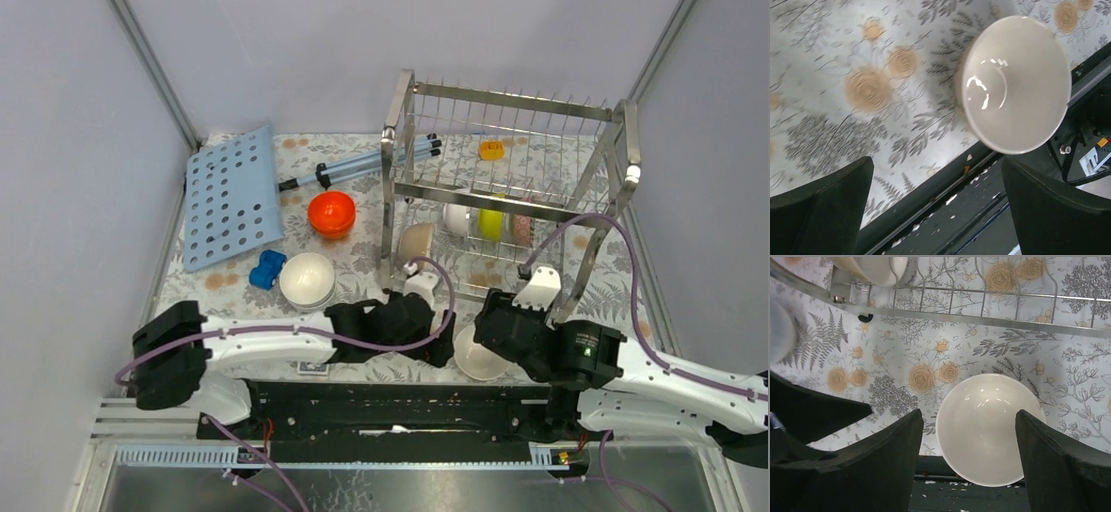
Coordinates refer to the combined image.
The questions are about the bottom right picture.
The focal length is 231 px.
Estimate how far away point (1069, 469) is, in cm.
6.7
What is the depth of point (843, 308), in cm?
31.2
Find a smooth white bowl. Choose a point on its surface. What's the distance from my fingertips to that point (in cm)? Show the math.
Where the fingertips would meet: pixel (968, 415), depth ≈ 14.9 cm
Smooth white bowl: pixel (986, 427), depth ≈ 30.2 cm
Ahead = object depth - fingertip depth = 30.2 - 14.9 = 15.3 cm
Right of the fingertips ≈ 2.3 cm
Down from the fingertips ≈ 3.4 cm
Straight-line distance = √(ahead² + right² + down²) = √(15.3² + 2.3² + 3.4²) = 15.8 cm
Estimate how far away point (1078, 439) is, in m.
0.273
